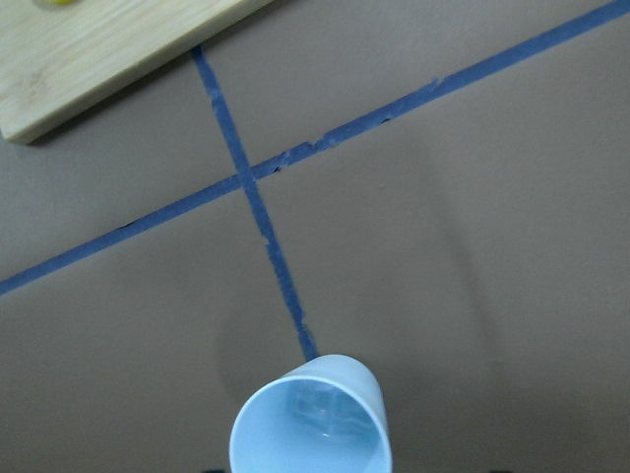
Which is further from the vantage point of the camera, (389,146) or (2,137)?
(2,137)

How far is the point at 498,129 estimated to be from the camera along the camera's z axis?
0.883 feet

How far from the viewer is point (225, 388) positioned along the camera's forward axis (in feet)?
1.011

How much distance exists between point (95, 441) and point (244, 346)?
0.454ft

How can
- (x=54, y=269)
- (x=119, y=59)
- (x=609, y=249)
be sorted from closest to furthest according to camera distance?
1. (x=609, y=249)
2. (x=119, y=59)
3. (x=54, y=269)

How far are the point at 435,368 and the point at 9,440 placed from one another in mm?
326

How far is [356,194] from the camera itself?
0.288 metres

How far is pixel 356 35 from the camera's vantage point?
0.287 meters

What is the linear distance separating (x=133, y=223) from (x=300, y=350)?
148mm

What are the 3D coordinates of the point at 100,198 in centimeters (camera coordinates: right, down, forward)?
(-15.5, -2.6, 32.9)

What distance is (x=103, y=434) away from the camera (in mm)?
329

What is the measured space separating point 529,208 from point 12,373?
0.386 metres

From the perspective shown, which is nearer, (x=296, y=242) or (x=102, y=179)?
(x=296, y=242)

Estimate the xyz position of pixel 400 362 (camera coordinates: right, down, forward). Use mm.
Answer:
(52, 79, 282)

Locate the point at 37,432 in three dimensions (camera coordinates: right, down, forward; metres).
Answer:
(-0.210, 0.149, 0.342)

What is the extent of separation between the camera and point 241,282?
12.01 inches

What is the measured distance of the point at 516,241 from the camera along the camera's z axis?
26.7 cm

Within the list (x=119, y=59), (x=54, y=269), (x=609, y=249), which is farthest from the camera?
(x=54, y=269)

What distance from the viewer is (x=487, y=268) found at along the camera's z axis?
271 mm

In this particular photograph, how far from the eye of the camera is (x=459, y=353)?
275 millimetres

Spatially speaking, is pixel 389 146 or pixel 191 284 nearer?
pixel 389 146

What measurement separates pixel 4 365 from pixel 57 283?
3.18 inches

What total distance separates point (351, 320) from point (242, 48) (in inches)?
7.61
